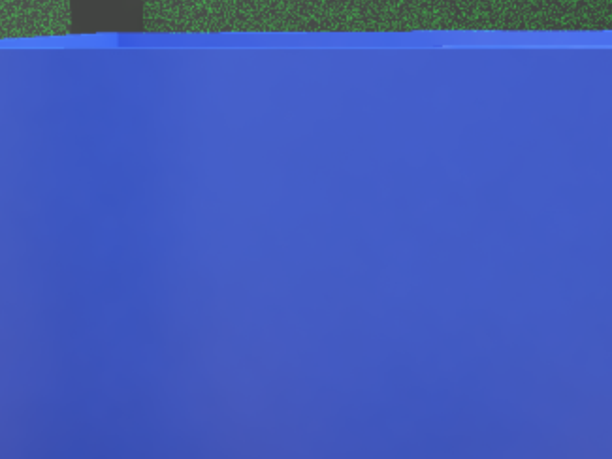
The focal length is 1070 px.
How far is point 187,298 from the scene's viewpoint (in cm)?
32.6

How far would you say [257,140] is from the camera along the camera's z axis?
314 mm

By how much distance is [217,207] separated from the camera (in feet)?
1.049

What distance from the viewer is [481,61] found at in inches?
11.88

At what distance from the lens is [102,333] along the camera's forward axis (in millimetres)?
332

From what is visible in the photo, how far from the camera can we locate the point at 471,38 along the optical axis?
21.35 inches

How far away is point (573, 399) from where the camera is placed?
0.317 meters
